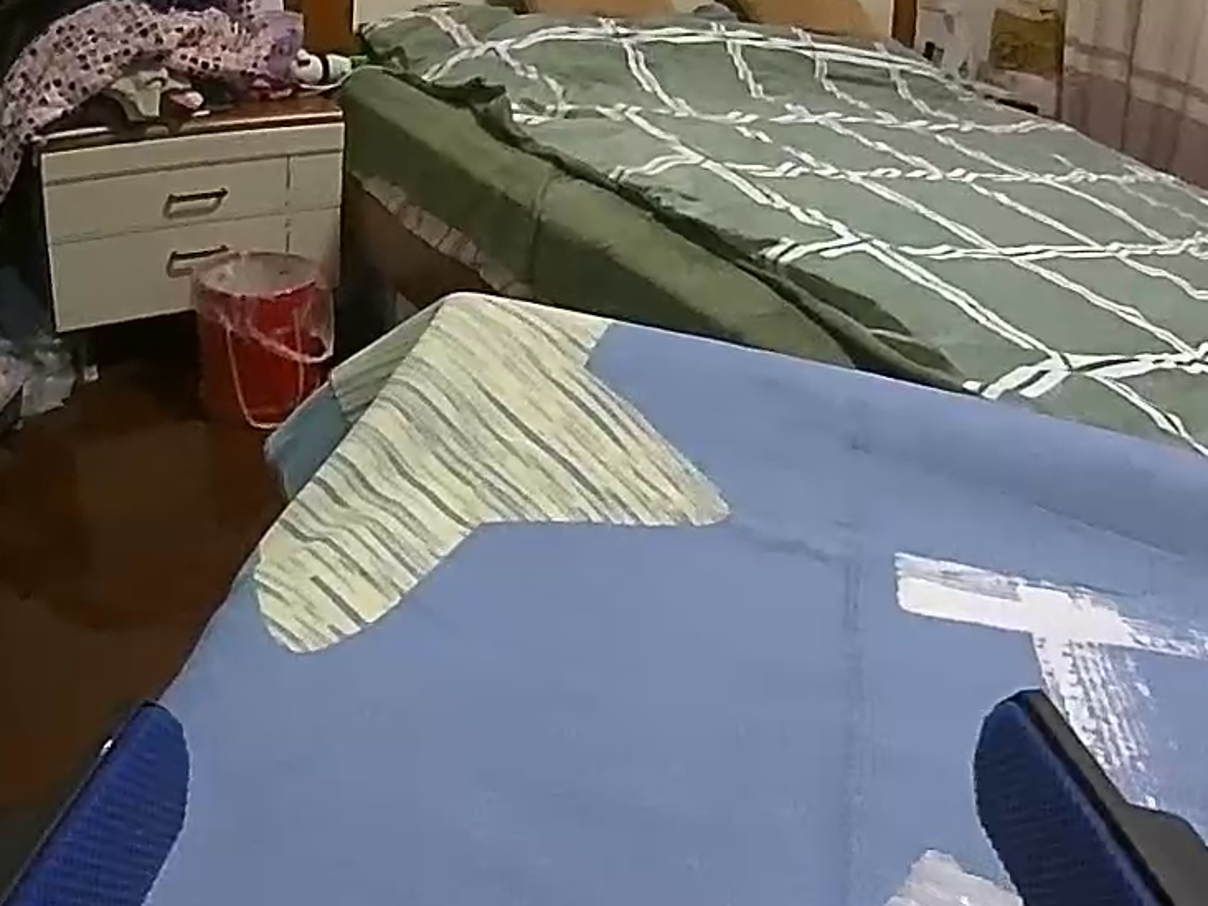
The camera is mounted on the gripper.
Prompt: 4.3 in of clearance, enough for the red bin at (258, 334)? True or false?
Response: false

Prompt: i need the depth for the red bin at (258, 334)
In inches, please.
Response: Roughly 68.1 in from the viewpoint.

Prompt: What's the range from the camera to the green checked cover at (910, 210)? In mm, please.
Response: Approximately 1403 mm.

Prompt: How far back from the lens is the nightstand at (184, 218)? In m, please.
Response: It's about 1.739 m away.

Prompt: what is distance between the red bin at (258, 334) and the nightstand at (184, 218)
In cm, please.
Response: My estimate is 26.9 cm.

